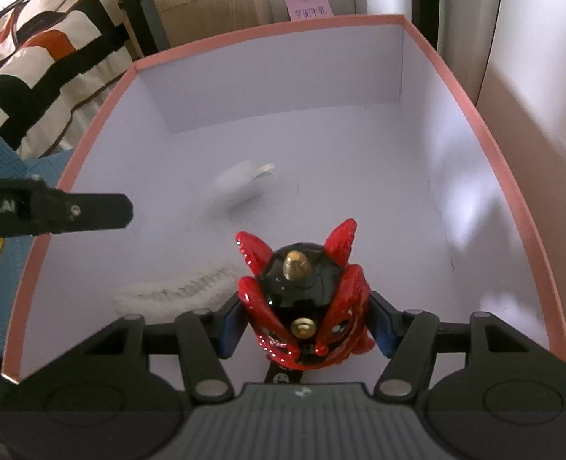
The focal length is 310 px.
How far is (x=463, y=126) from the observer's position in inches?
7.42

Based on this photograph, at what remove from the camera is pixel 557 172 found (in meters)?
0.163

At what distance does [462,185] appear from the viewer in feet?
0.685

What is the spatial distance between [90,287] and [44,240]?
0.060 meters

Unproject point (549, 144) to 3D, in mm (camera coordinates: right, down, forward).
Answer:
(201, -65, 166)

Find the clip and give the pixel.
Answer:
[177,294]

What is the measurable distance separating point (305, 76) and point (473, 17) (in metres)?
0.195

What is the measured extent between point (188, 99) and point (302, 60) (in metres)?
0.143

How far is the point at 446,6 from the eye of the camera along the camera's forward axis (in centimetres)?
24.0

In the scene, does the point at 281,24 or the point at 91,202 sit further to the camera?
the point at 281,24

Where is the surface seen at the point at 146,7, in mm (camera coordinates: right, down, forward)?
(-159, -246, 259)

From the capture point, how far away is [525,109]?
18.5cm

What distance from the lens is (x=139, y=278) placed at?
27.7cm

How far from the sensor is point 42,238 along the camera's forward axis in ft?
0.575

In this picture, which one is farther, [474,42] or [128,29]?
[128,29]

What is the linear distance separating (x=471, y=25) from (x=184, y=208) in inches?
13.78

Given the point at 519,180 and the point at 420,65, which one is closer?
the point at 519,180

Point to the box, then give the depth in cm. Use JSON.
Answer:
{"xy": [266, 28], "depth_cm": 27.6}

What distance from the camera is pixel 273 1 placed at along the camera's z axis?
1.008 metres
